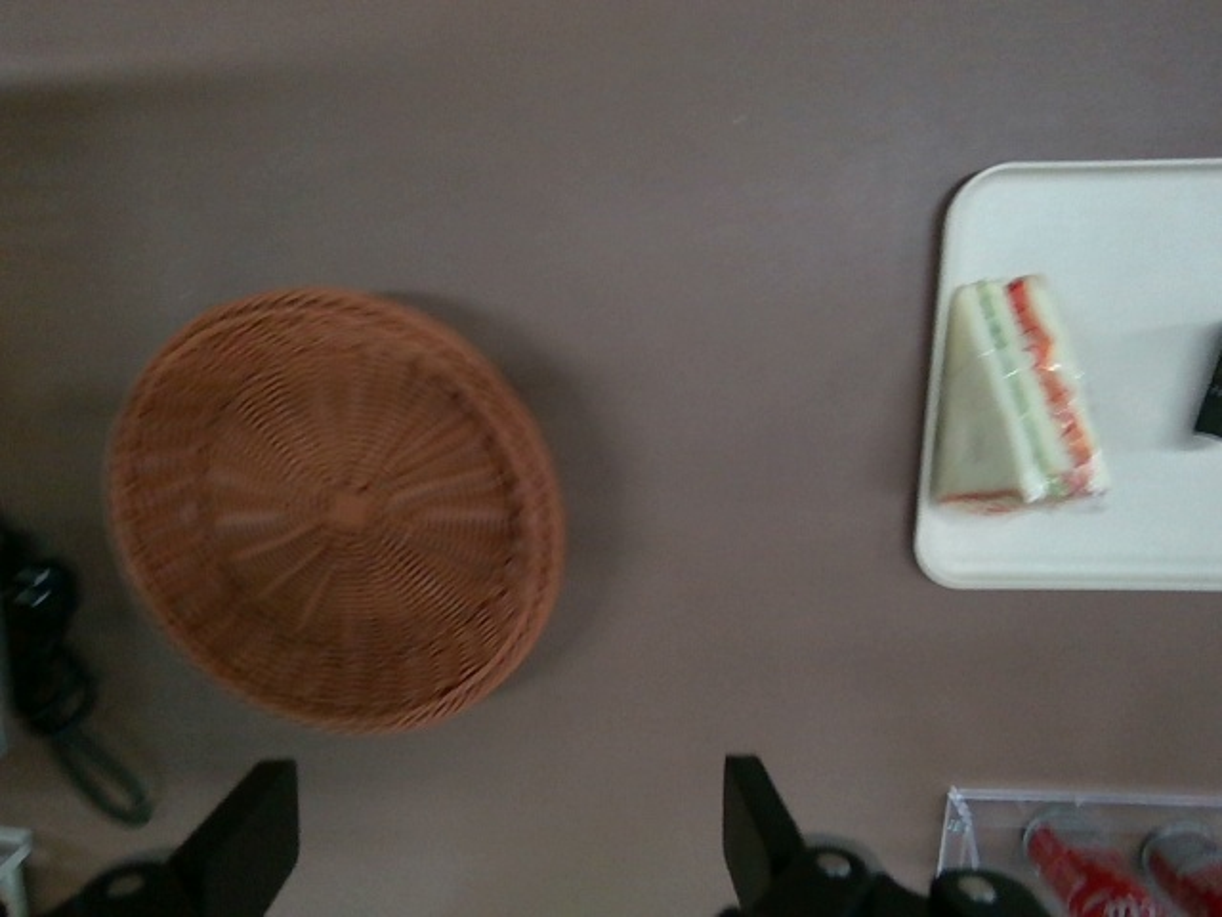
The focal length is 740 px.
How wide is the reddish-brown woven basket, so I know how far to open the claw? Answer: 29 cm.
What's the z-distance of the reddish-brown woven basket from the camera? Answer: 51 cm.
